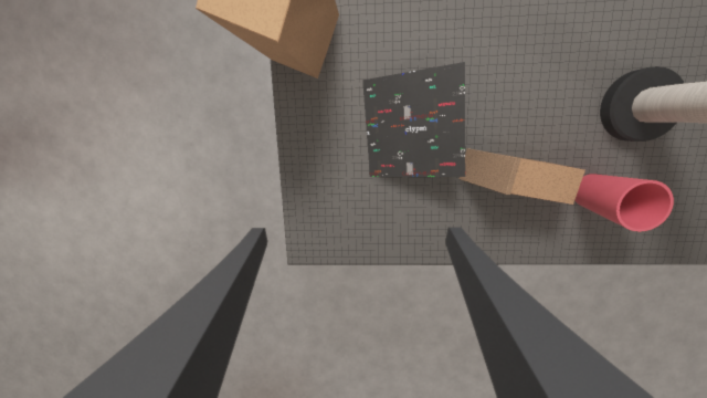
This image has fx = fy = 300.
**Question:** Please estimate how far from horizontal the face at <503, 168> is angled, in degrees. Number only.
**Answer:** 63

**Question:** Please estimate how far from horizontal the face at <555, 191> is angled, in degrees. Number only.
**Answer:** 0

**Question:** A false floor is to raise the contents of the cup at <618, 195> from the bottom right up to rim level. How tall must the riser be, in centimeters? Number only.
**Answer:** 8.3

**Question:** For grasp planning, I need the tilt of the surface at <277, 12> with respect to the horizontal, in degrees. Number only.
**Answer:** 0

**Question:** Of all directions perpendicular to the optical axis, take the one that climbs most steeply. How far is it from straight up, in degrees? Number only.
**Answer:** 76

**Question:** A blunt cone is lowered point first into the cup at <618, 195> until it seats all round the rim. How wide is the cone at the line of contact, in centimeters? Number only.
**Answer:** 5.3

